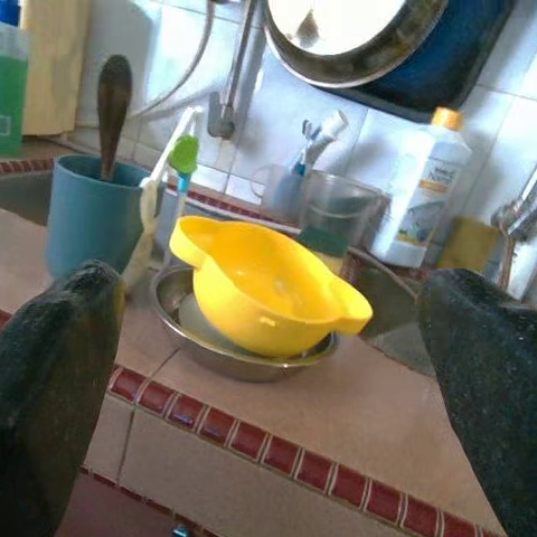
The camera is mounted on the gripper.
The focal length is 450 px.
**Grasp planning: width of the yellow bowl at (282, 319), in cm?**
about 12.4 cm

**Please tell me the depth of the yellow bowl at (282, 319) as seen from the camera. Use cm.**
about 26.7 cm

**When you look at this photo, can you tell me which of the two, the spoon or the steel bowl at (339, 58), is positioned farther away from the camera that took it?**
the steel bowl

